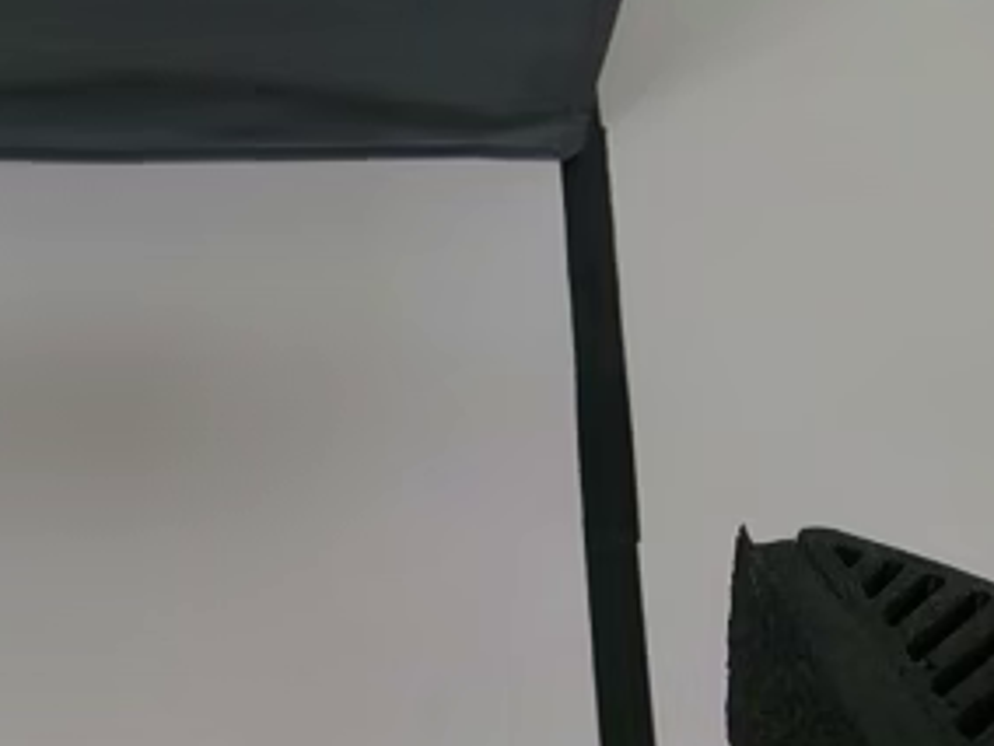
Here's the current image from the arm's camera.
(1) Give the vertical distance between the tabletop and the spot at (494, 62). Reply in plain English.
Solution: It's 4.9 cm up.
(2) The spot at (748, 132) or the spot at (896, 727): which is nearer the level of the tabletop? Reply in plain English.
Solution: It's the spot at (748, 132).
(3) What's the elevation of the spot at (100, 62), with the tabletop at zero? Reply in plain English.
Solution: It's 5.2 cm up.
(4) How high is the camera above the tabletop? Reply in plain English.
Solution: It's 43.0 cm up.
